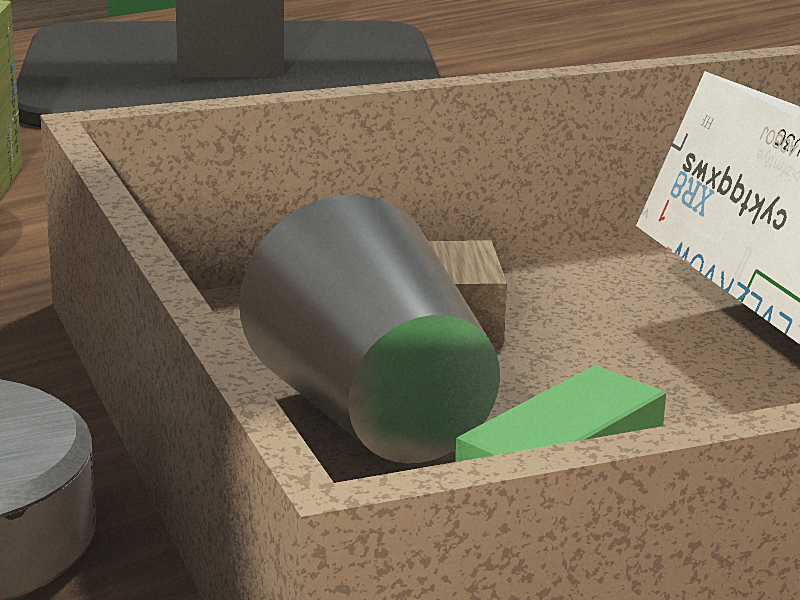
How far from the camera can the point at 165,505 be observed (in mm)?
518

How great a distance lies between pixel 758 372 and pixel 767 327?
4.0cm

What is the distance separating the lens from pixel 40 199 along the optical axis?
0.770 meters

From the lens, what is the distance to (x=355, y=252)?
21.44 inches

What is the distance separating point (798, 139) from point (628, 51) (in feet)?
1.446

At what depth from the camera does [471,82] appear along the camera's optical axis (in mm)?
687

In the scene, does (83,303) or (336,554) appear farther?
(83,303)

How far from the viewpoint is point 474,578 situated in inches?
16.01

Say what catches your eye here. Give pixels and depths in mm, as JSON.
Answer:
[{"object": "monitor", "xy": [210, 58], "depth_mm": 908}]

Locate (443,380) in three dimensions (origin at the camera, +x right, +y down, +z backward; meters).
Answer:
(0.013, 0.024, -0.524)

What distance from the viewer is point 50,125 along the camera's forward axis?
24.67 inches

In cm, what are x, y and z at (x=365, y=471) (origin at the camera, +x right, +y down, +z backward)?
(-1.1, 5.3, -54.8)

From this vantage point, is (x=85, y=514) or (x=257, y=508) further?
(x=85, y=514)

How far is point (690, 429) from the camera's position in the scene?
0.424m

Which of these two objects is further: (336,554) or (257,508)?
(257,508)

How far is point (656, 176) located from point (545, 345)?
13.0 cm

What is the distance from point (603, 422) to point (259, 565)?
0.401 ft

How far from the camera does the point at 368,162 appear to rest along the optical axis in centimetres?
68.1
